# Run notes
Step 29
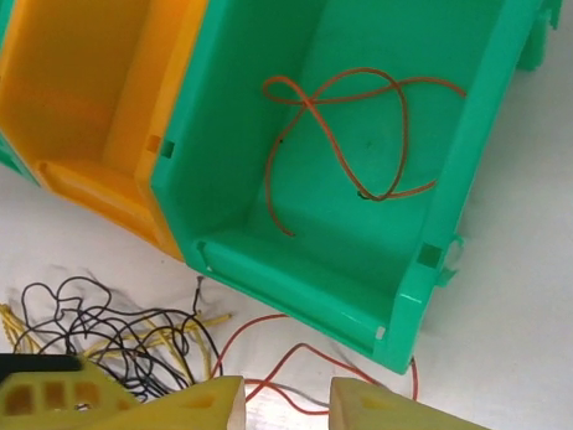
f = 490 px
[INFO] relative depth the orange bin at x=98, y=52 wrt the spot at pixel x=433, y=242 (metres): 0.14
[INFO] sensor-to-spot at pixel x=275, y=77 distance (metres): 0.24
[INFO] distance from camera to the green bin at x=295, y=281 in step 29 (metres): 0.21
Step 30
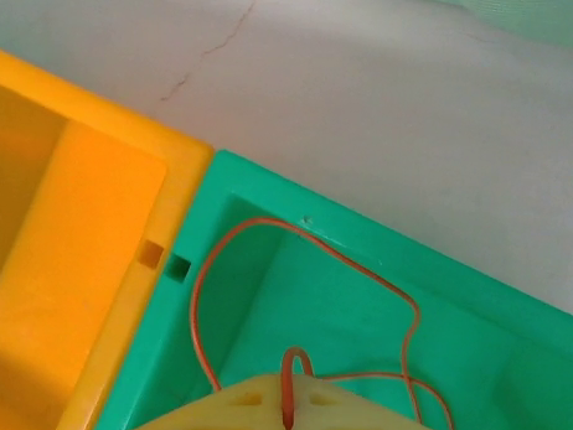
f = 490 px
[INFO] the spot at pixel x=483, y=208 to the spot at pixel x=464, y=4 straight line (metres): 0.08
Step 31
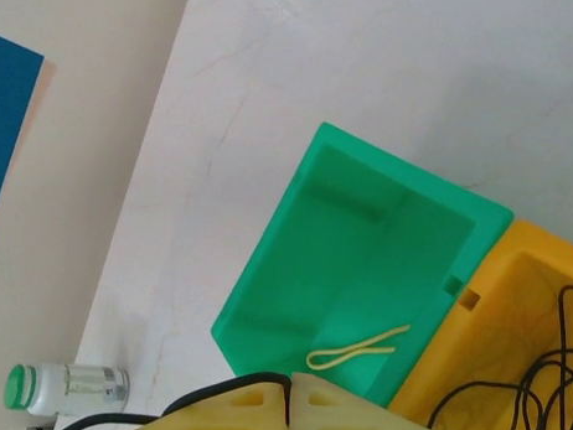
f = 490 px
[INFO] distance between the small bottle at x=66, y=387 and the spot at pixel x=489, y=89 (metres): 0.44
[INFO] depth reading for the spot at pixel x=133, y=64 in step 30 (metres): 0.23
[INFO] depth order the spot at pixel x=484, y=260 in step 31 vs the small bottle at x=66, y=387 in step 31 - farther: small bottle at x=66, y=387 in step 31
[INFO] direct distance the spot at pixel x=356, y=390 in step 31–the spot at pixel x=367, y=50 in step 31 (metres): 0.24
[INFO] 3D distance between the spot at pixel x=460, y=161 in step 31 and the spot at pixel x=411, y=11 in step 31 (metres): 0.13
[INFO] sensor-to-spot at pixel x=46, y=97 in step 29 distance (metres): 0.27
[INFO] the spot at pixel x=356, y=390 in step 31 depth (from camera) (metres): 0.29
